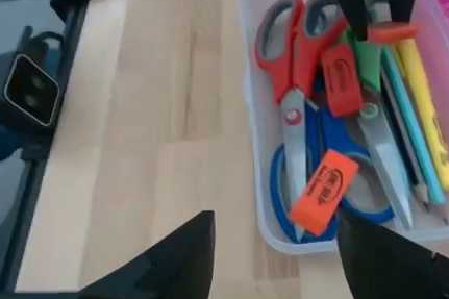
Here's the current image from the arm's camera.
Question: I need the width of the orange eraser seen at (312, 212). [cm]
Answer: 1.9 centimetres

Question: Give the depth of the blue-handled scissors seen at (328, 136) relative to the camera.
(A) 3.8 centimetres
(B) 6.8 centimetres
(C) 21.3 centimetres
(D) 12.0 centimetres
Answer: C

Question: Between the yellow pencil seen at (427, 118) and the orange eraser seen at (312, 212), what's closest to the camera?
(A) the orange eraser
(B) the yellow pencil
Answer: A

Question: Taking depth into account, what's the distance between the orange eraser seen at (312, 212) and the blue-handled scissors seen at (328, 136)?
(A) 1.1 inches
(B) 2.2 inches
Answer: B

